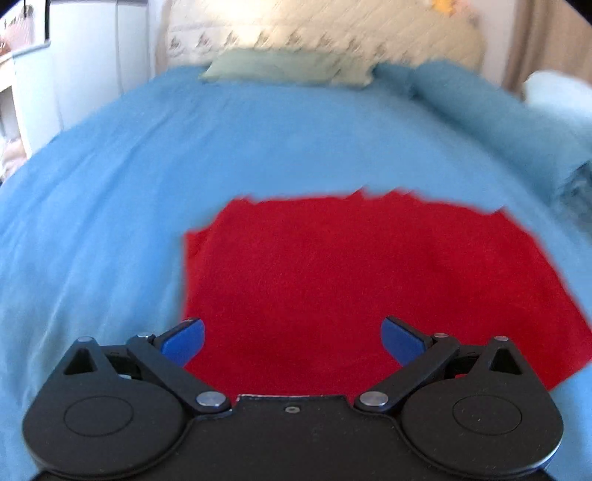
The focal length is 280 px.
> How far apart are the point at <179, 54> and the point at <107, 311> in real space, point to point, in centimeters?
141.4 centimeters.
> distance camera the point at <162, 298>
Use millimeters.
197 millimeters.
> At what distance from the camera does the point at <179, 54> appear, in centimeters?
101.5 centimeters.
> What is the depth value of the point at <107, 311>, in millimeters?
179 millimeters.
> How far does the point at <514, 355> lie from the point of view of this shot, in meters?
0.068 meters.
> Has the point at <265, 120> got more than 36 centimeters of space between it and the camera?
Yep.
